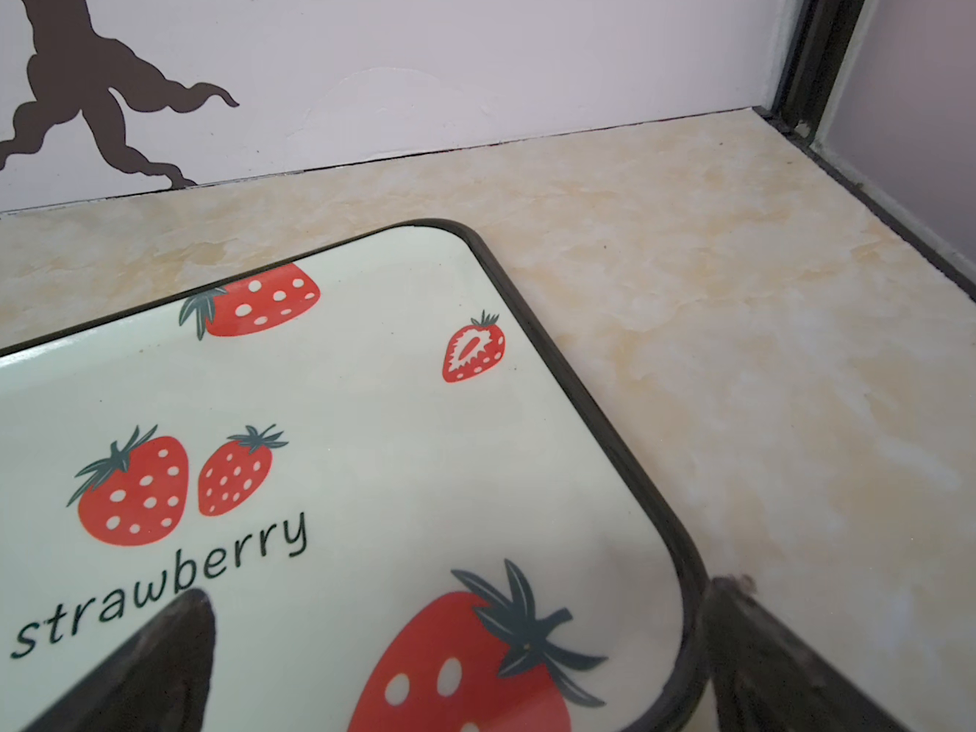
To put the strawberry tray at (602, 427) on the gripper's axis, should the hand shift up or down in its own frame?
You'd move down.
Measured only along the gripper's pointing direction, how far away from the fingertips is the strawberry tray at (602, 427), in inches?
About 3.8 inches along the axis.
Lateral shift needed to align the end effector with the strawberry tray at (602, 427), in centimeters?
Maybe 6.1 centimeters to the right.
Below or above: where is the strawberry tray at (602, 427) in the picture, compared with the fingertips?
In the picture, the strawberry tray at (602, 427) is above the fingertips.
